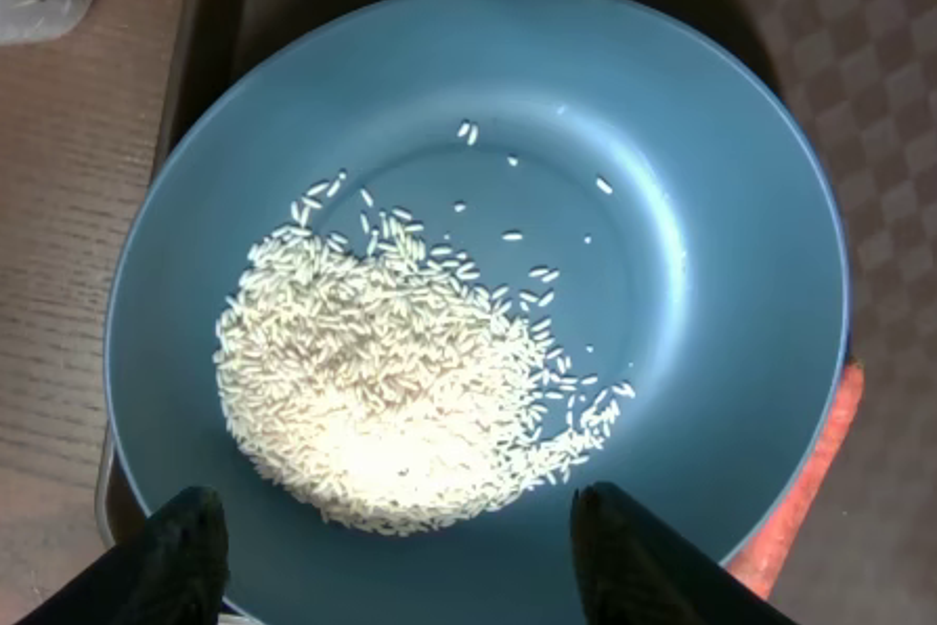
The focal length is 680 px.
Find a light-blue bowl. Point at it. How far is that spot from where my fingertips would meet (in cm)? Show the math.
Where the fingertips would meet: pixel (394, 518), depth ~ 9.5 cm
Light-blue bowl: pixel (598, 91), depth ~ 19.0 cm
Ahead = object depth - fingertip depth = 19.0 - 9.5 = 9.5 cm
Right of the fingertips ~ 5.6 cm
Down from the fingertips ~ -8.6 cm
Straight-line distance = sqrt(ahead**2 + right**2 + down**2) = sqrt(9.5**2 + 5.6**2 + (-8.6)**2) = 14.0 cm
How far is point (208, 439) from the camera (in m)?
0.212
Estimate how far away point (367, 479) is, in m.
0.232
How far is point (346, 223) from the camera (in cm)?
20.9
